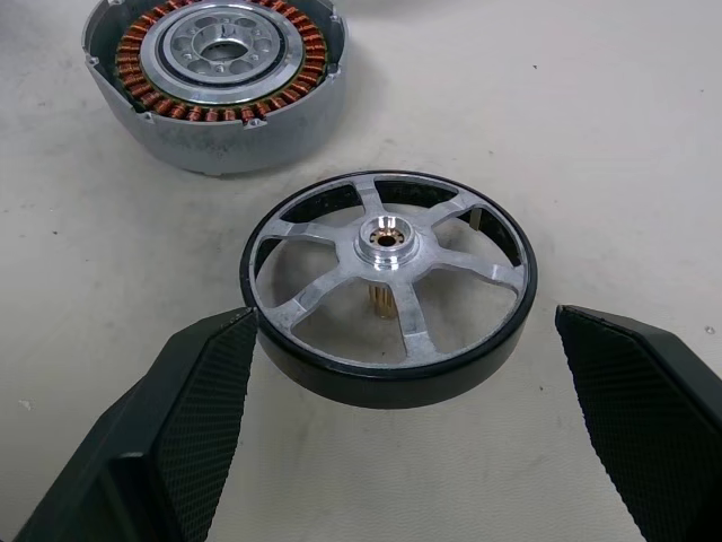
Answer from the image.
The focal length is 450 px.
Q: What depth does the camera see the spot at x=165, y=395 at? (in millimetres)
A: 63 millimetres
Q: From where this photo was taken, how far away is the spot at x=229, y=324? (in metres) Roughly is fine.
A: 0.08 metres
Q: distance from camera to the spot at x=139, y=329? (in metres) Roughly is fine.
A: 0.14 metres
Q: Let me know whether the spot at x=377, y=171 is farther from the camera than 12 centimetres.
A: yep
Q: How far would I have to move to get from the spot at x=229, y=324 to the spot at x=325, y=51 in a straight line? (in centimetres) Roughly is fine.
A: 14 centimetres
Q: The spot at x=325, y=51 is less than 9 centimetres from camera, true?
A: nope
